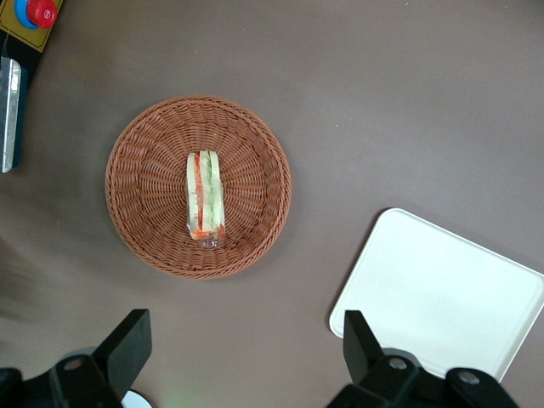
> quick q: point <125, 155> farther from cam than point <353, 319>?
Yes.
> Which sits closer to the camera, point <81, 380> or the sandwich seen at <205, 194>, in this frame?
I'd say point <81, 380>.
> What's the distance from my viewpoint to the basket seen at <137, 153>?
Looks like 54.0 cm.
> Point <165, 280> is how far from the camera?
59.6 cm, roughly.
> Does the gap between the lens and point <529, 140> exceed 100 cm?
No.
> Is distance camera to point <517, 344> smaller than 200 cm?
Yes.
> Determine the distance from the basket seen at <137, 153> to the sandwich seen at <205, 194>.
Around 14.6 cm, point to point.
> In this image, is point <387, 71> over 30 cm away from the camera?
Yes.
